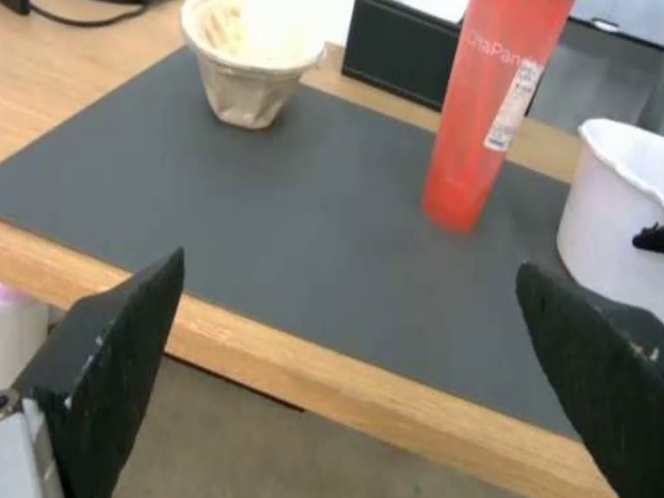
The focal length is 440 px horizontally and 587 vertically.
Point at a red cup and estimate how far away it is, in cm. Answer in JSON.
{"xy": [516, 16], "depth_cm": 32.1}
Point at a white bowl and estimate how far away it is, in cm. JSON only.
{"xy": [252, 72], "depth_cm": 38.1}
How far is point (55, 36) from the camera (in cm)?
49.7
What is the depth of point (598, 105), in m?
2.746
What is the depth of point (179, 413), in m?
1.189
